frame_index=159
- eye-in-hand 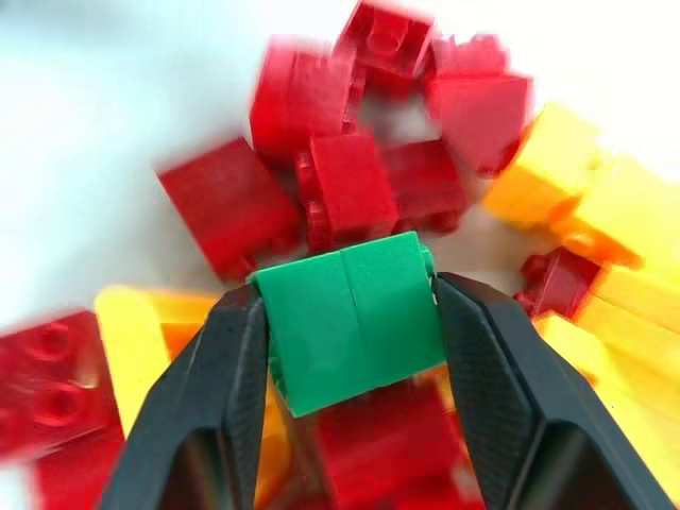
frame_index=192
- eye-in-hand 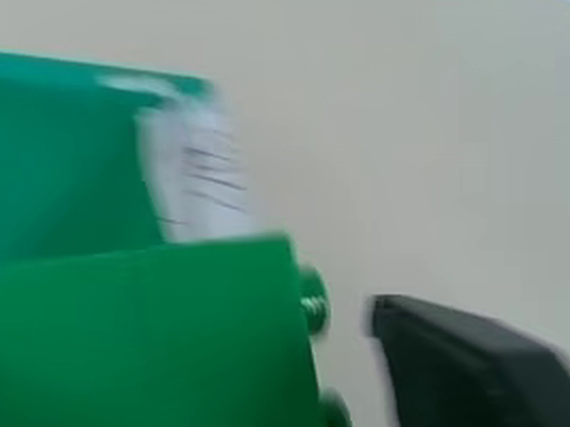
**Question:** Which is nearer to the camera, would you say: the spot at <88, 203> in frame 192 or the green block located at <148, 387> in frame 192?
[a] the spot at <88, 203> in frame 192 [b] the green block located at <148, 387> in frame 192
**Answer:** b

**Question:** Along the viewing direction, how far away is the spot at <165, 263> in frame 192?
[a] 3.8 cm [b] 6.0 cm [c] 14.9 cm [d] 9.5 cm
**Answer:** d

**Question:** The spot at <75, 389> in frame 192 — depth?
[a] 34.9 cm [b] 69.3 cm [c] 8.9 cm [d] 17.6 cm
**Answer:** c

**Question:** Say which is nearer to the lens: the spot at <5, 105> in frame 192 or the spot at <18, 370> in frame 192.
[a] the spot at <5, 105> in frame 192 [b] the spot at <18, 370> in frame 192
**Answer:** b

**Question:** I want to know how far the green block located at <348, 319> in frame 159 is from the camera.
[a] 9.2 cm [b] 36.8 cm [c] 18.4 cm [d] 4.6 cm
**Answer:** a

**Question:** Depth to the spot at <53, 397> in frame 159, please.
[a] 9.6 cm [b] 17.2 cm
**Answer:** a

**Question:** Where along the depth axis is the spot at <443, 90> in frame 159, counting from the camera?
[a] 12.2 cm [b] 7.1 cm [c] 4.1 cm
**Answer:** a

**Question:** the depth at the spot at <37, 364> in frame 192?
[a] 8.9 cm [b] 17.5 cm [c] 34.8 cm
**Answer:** a

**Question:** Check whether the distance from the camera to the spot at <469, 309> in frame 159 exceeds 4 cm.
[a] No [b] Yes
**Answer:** b

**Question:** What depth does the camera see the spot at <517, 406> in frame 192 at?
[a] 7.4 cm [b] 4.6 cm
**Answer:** a

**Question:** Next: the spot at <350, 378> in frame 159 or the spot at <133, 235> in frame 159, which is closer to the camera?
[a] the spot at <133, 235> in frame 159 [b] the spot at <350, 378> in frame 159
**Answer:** b

